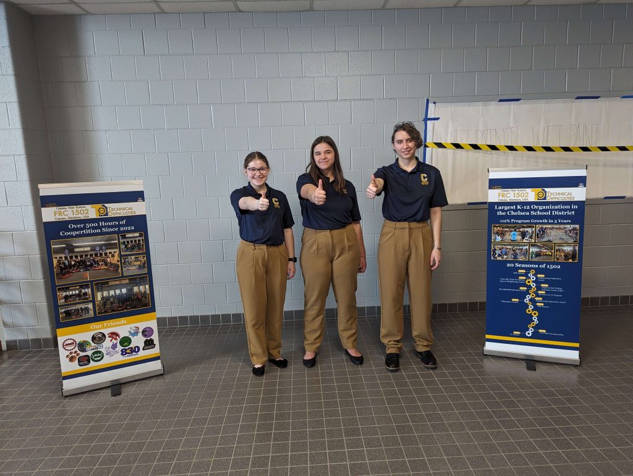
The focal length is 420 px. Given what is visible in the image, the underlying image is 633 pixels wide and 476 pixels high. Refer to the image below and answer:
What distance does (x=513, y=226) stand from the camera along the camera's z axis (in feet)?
10.8

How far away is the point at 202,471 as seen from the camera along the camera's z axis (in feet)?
7.28

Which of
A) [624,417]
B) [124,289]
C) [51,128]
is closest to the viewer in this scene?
[624,417]

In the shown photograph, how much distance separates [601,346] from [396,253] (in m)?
2.02

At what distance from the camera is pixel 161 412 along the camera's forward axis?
9.13 feet

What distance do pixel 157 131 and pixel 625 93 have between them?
15.5 feet

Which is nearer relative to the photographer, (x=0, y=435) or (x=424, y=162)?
(x=0, y=435)

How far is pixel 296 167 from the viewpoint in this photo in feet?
13.9

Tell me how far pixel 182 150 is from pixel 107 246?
56.8 inches

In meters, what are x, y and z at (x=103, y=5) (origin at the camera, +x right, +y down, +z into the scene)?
(-1.90, -2.08, 3.72)

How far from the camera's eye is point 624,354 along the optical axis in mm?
3398

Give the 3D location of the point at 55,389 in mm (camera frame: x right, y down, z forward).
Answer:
(-1979, 1152, 3154)

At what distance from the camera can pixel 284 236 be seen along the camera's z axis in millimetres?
3352

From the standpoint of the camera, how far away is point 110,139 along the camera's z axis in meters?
4.07

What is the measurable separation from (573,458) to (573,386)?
840 millimetres

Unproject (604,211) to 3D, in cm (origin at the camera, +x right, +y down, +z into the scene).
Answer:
(307, -28, 444)

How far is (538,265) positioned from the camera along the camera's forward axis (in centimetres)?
327

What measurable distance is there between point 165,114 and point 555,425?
4061 millimetres

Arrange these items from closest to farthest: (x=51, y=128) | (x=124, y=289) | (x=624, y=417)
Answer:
(x=624, y=417) < (x=124, y=289) < (x=51, y=128)

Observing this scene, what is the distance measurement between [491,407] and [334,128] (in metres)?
2.84

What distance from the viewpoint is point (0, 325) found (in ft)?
12.9

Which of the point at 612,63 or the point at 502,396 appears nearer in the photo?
the point at 502,396

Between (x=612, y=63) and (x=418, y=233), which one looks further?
(x=612, y=63)
